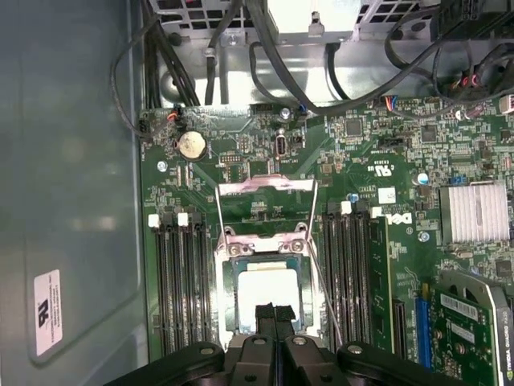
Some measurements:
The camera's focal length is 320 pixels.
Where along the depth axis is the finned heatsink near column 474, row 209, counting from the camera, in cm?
23.5 centimetres

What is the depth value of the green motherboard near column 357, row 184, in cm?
24.3 centimetres

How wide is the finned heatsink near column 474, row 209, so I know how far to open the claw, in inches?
1.9 inches

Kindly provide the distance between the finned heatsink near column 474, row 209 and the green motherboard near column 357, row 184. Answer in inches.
3.4 inches

